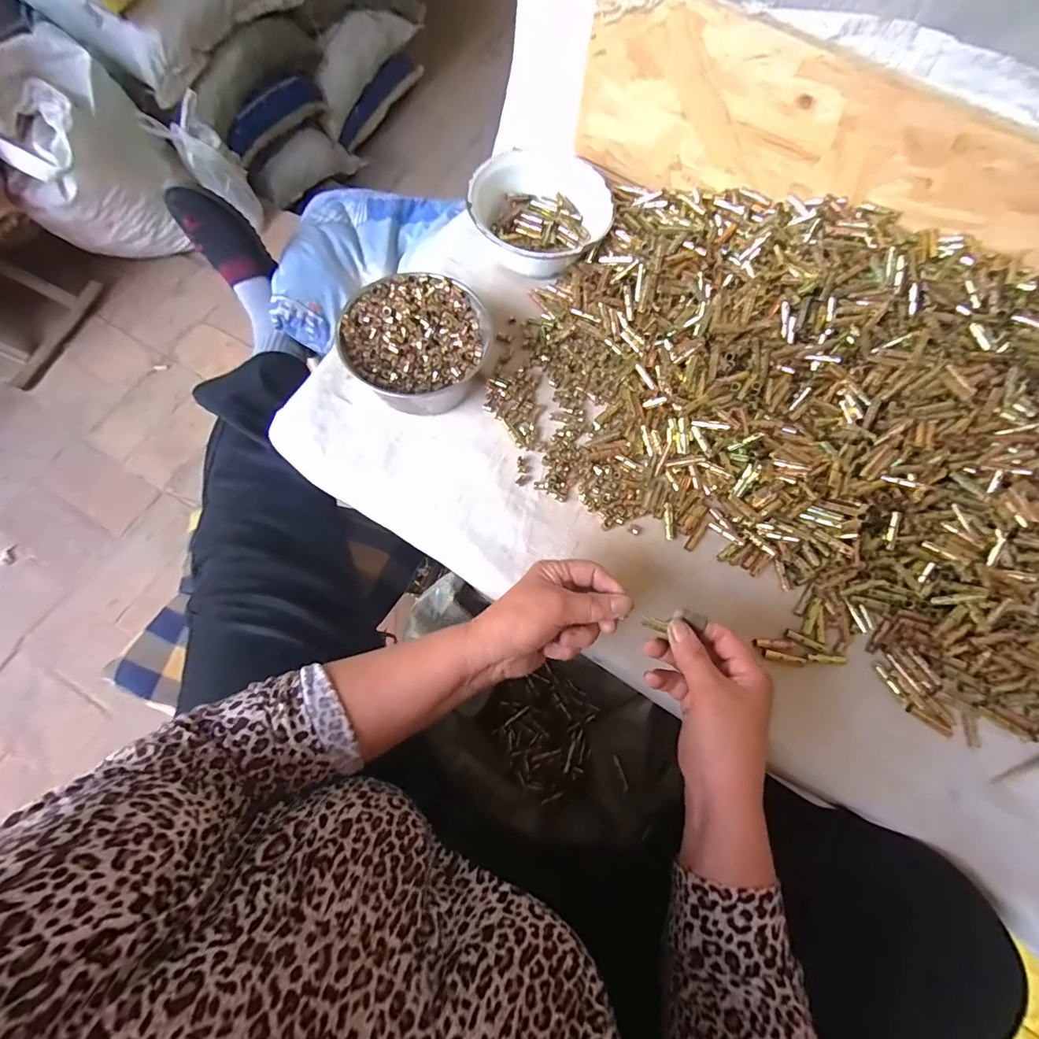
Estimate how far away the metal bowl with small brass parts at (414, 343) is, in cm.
53.3
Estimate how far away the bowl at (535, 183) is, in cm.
60.5
